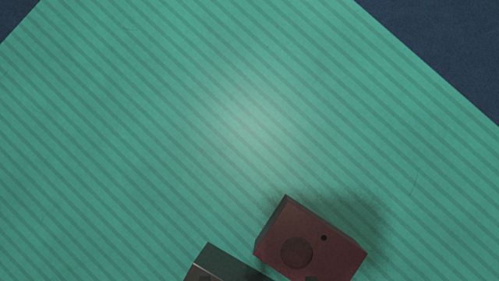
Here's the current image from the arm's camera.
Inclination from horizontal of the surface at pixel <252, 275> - 90°
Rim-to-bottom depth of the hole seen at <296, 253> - 0.8 cm
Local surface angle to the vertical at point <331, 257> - 90°
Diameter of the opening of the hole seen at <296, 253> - 2.9 cm
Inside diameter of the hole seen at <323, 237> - 0.5 cm
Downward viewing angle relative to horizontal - 86°
